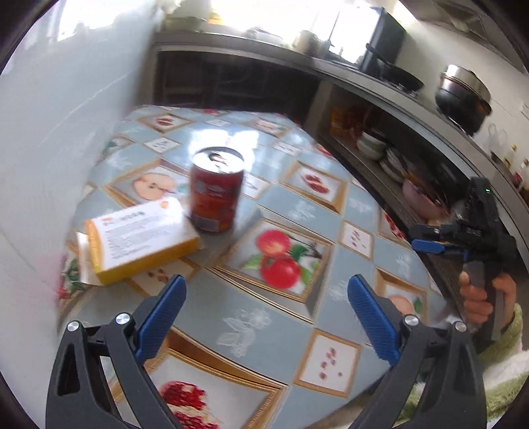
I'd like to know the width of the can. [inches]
2.1
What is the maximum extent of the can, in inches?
4.0
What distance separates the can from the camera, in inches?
7.5
